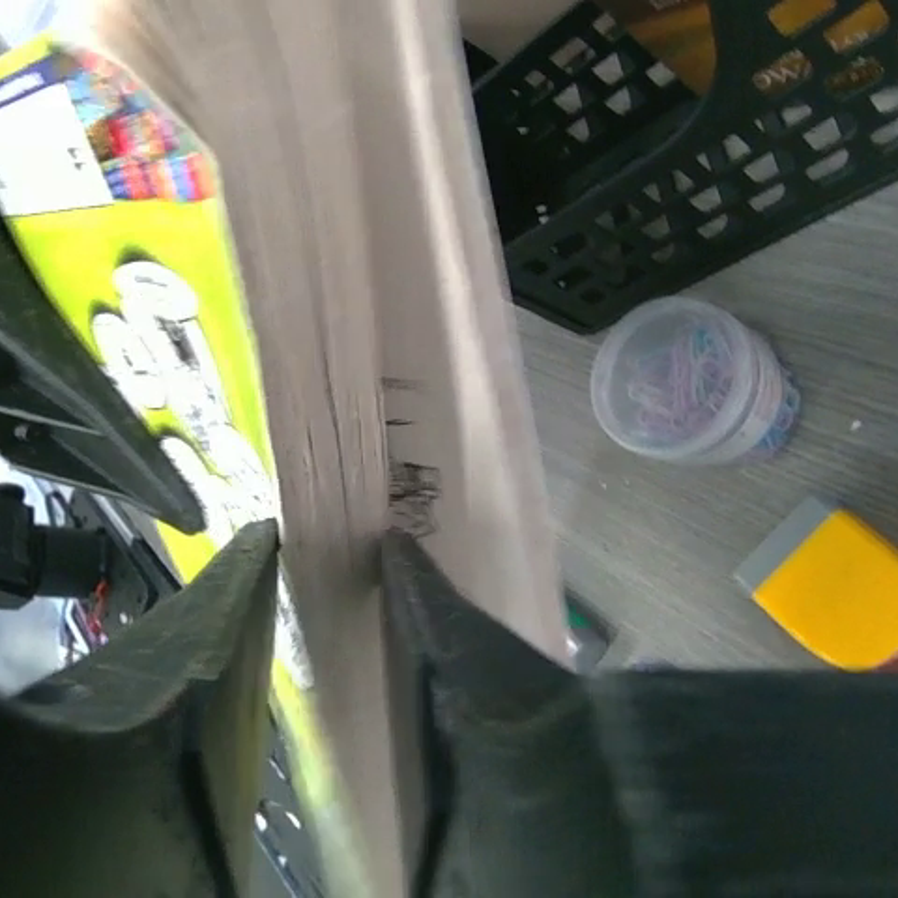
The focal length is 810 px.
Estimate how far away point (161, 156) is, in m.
0.142
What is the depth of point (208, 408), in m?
0.181
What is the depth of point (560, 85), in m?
0.347
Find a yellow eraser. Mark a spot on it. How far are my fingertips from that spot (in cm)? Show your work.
Where the fingertips would meet: pixel (324, 543), depth ≈ 14.9 cm
Yellow eraser: pixel (846, 593), depth ≈ 26.6 cm
Ahead = object depth - fingertip depth = 26.6 - 14.9 = 11.7 cm
Right of the fingertips ≈ 17.1 cm
Down from the fingertips ≈ 3.0 cm
Distance = √(ahead² + right² + down²) = √(11.7² + 17.1² + 3.0²) = 20.9 cm
